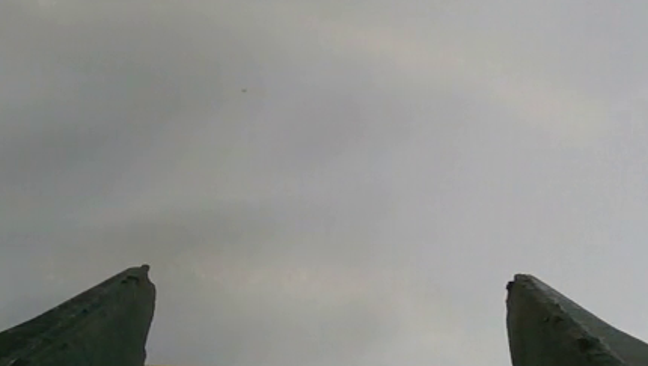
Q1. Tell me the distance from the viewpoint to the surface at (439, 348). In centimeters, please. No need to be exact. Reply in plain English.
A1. It's roughly 29 centimeters from the lens.

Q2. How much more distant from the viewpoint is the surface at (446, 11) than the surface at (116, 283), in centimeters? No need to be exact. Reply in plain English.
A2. 12 centimeters farther.

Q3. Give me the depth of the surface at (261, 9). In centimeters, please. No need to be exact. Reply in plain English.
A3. I'd say 23 centimeters.

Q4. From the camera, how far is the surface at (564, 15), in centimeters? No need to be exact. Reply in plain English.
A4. About 26 centimeters.

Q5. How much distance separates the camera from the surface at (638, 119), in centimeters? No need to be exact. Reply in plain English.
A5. Looks like 27 centimeters.

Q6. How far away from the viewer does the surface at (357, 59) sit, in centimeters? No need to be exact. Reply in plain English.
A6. Roughly 24 centimeters from the viewpoint.

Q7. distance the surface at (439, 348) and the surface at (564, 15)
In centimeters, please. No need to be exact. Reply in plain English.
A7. Close to 15 centimeters.

